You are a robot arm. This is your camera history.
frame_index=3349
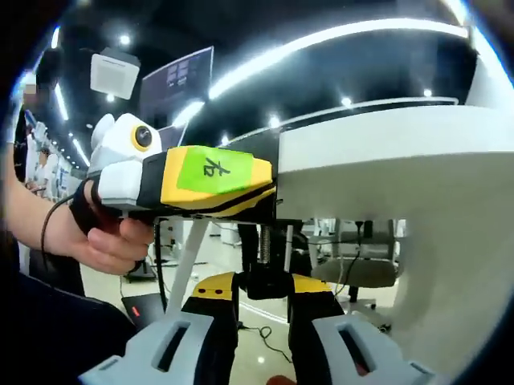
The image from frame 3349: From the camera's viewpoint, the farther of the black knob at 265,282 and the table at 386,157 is the black knob.
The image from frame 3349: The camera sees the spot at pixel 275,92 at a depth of 2.78 m.
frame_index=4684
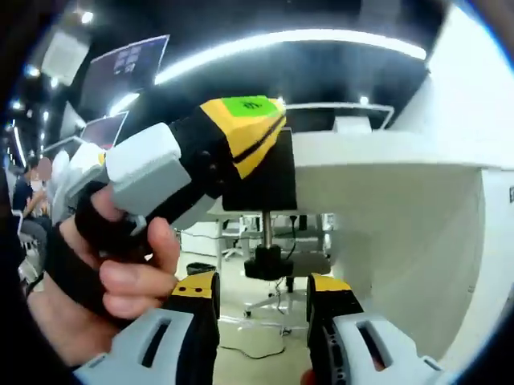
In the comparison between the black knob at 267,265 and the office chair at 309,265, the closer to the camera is the black knob.
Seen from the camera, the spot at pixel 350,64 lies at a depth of 1.91 m.
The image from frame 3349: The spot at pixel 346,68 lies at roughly 1.94 m from the camera.
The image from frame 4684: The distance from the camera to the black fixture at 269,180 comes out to 0.11 m.
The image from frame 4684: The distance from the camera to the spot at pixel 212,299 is 0.07 m.
